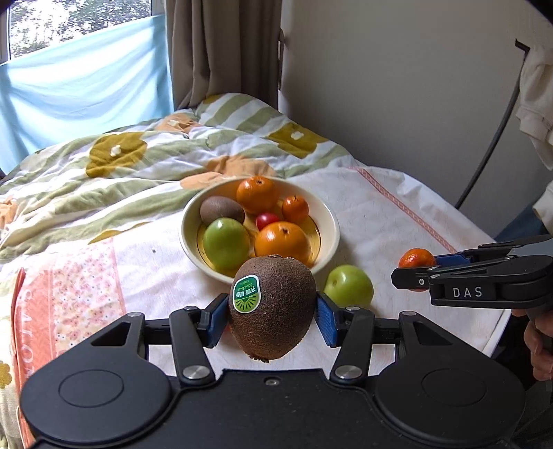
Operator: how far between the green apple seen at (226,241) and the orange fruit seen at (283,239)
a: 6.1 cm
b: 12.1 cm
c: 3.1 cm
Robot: a: 6.1 cm
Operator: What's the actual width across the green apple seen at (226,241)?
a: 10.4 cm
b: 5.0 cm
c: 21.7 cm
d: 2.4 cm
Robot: b: 5.0 cm
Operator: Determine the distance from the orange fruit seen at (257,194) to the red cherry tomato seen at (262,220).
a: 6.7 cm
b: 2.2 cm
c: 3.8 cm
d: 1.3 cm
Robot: c: 3.8 cm
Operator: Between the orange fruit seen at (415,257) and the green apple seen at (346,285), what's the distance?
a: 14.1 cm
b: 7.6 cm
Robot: b: 7.6 cm
